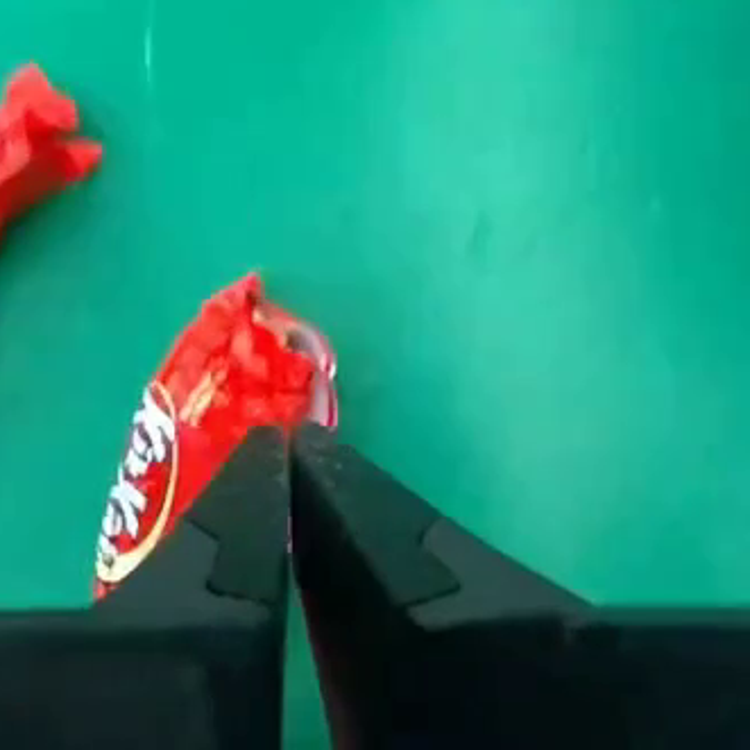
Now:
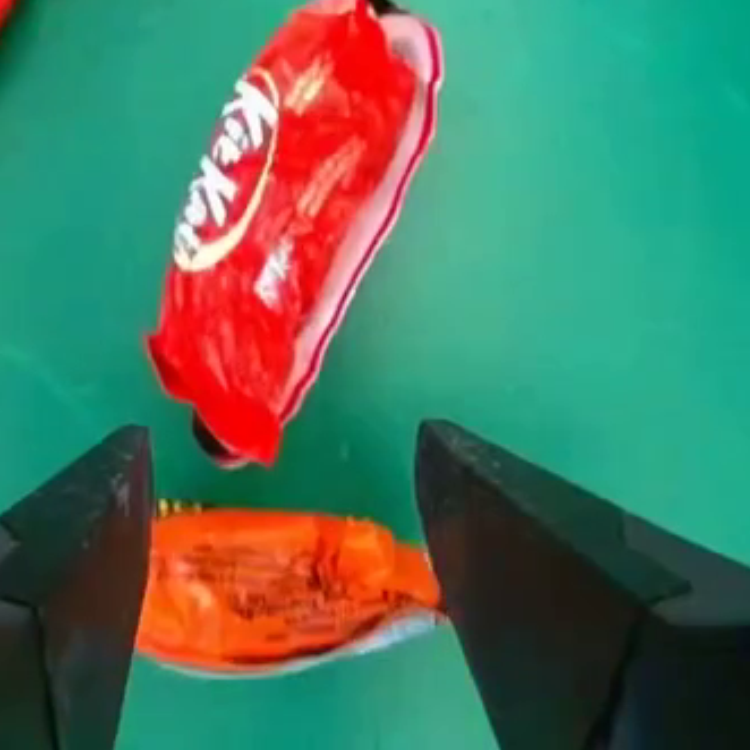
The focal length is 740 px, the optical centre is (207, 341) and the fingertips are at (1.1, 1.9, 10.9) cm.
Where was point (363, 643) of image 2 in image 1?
out of view
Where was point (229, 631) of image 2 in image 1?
out of view
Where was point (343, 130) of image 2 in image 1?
[240, 432]
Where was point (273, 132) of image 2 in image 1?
[173, 445]
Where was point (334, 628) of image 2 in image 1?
out of view
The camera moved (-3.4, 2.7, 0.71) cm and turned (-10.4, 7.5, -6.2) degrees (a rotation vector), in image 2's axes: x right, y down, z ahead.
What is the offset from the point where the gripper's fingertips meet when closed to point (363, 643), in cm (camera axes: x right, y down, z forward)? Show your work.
Match in image 1: out of view, so can't triangulate
Depth by eye ≈ 11.7 cm
Right of the camera = (x - centre x) × depth / focal length = (363 - 207) × 11.7 / 740 = 2.5 cm
Down from the camera = (y - centre y) × depth / focal length = (643 - 341) × 11.7 / 740 = 4.8 cm
Offset = (right, down, depth) - fingertips = (2.5, 4.8, 11.7) - (1.1, 1.9, 10.9) = (1.4, 2.9, 0.8) cm
Between the fingers? no
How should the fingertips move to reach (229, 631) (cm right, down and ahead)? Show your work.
Match in image 1: out of view, so can't triangulate
Depth by eye ≈ 11.7 cm
Right of the camera = (x - centre x) × depth / focal length = (229 - 207) × 11.7 / 740 = 0.3 cm
Down from the camera = (y - centre y) × depth / focal length = (631 - 341) × 11.7 / 740 = 4.6 cm
Offset = (right, down, depth) - fingertips = (0.3, 4.6, 11.7) - (1.1, 1.9, 10.9) = (-0.8, 2.7, 0.8) cm
Between the fingers? no
